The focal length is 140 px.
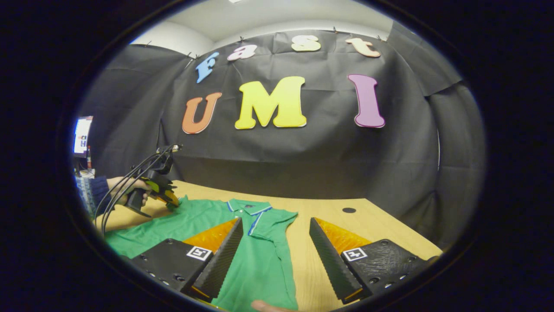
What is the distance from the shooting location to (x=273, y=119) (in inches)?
24.06

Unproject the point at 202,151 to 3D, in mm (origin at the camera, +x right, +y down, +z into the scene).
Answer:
(-417, -52, 684)

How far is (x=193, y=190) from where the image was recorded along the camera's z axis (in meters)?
0.621

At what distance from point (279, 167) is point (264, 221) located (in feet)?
0.975

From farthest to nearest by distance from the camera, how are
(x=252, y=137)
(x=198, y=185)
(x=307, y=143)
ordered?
(x=198, y=185) > (x=252, y=137) > (x=307, y=143)

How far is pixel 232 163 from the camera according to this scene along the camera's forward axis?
646mm

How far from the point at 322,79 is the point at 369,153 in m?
0.456

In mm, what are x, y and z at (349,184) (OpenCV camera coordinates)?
(319, 127, 558)

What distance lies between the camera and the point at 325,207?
49.2cm

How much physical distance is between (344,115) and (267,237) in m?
0.572

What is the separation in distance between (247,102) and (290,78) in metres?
0.264

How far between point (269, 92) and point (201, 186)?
0.688m

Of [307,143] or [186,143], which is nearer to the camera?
[307,143]

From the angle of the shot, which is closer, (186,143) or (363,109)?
(363,109)

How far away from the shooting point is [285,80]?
1.986 ft

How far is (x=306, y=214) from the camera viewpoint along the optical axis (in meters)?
0.441

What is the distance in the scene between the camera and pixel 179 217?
31.7 cm

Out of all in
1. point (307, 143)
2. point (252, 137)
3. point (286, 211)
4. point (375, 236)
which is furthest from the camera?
point (252, 137)

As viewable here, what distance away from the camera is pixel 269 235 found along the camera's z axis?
288mm

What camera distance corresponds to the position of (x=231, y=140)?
2.134 ft

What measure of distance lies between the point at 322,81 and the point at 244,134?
1.606 ft

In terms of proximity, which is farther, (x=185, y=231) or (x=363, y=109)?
(x=363, y=109)

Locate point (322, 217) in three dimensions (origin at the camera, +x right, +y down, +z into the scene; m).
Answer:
(0.147, 0.216, 0.406)
